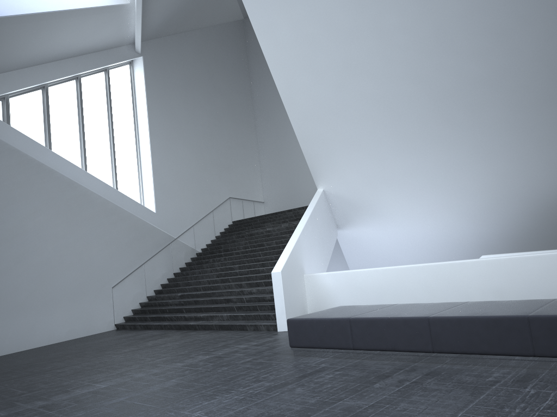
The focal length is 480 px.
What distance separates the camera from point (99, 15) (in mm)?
13903

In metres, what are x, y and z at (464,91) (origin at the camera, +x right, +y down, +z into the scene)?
(3.90, -2.46, 10.13)

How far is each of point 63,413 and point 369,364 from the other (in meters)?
3.73

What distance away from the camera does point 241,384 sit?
5.93 m

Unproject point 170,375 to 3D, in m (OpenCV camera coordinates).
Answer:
(-1.56, 2.41, 6.95)

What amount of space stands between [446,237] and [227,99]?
1282 cm

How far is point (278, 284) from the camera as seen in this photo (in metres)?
10.3

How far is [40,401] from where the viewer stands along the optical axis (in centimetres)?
623

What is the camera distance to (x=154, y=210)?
17.2m

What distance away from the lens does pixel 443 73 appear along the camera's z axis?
1003 cm

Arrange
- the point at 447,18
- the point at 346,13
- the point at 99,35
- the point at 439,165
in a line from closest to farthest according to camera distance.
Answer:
the point at 447,18 < the point at 346,13 < the point at 439,165 < the point at 99,35

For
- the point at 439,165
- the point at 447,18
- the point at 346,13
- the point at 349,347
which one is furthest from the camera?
the point at 439,165

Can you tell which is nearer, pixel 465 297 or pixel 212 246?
pixel 465 297

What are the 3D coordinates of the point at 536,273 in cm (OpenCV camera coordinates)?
(458, 115, 856)

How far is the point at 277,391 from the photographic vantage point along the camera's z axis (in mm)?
5434

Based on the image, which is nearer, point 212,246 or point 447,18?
point 447,18

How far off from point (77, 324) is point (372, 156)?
9.44 m

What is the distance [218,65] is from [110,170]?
8.99 meters

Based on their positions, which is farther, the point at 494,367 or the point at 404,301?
the point at 404,301

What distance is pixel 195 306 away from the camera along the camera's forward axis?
13490 mm

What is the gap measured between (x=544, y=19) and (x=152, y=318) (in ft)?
39.0

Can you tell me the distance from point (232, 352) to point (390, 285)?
398 cm

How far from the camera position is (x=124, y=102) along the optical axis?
57.2 ft
